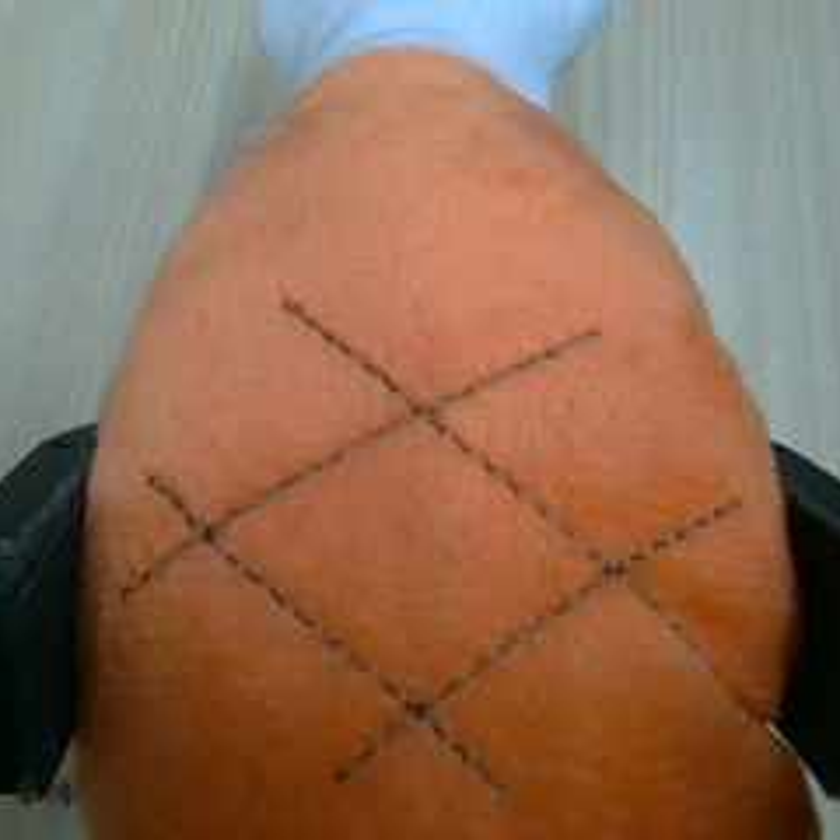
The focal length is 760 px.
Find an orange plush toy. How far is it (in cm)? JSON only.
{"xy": [442, 586], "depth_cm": 6.1}
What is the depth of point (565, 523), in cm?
6.1
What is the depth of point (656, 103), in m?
0.16
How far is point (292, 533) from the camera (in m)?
0.06
